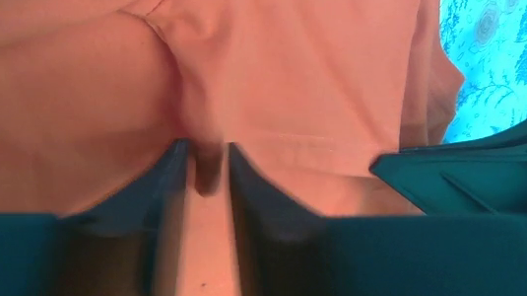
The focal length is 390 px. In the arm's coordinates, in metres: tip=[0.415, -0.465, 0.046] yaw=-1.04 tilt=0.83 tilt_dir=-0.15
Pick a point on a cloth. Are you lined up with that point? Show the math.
Cloth: pixel (100, 11)
Going straight down, the gripper lands at: (193, 141)
Error right in the image: about -0.032 m
Error up in the image: about 0.052 m
Image right, in the arm's axes = (cos(yaw), sin(yaw)) = (cos(-1.04), sin(-1.04)) = (0.506, -0.862)
Image up, in the arm's axes = (-sin(yaw), cos(yaw)) = (0.862, 0.506)
Move = error right * image right + error up * image up = -0.032 * (0.506, -0.862) + 0.052 * (0.862, 0.506) = (0.029, 0.054) m
Target = tip + move = (0.415, -0.465) + (0.029, 0.054) = (0.444, -0.411) m
Length of the move = sqrt(0.029^2 + 0.054^2) = 0.061 m
Lined up (within 0.02 m)? 0.061 >= 0.02, so no
